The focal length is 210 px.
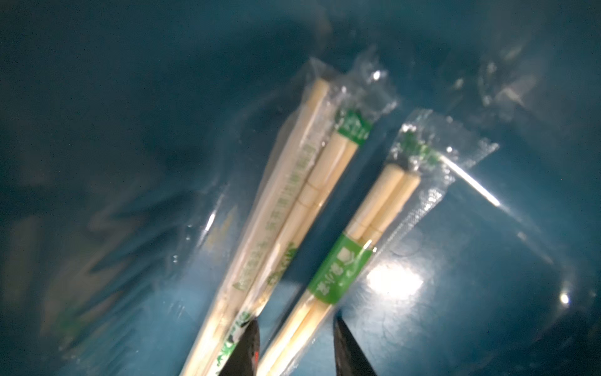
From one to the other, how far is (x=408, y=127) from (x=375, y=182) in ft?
0.06

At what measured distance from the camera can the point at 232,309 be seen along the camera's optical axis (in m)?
0.09

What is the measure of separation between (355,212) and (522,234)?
0.06 m

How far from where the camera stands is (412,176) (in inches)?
2.57

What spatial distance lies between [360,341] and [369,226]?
0.198 ft

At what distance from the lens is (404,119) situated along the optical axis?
5.9cm

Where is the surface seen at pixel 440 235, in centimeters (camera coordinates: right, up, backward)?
(5.0, -1.3, -7.4)

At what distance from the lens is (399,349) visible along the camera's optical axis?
97mm

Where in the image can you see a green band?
[341,270]

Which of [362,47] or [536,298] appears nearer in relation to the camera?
[362,47]

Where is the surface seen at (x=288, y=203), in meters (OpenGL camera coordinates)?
(-0.003, -0.003, -0.074)

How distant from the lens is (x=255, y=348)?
0.08 metres

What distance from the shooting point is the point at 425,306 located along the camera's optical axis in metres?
0.09

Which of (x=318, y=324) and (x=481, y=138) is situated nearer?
(x=481, y=138)

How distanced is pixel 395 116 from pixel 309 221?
41 millimetres

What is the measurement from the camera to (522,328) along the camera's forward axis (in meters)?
0.08

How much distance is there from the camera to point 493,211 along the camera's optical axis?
6.8 cm

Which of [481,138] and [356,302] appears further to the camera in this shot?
[356,302]
